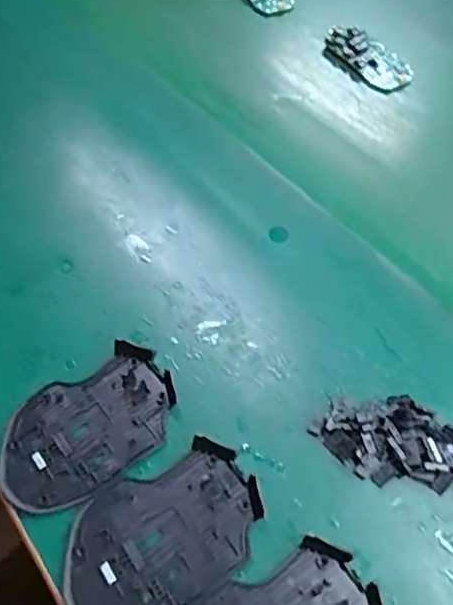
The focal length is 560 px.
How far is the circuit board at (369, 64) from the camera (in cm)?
53.9
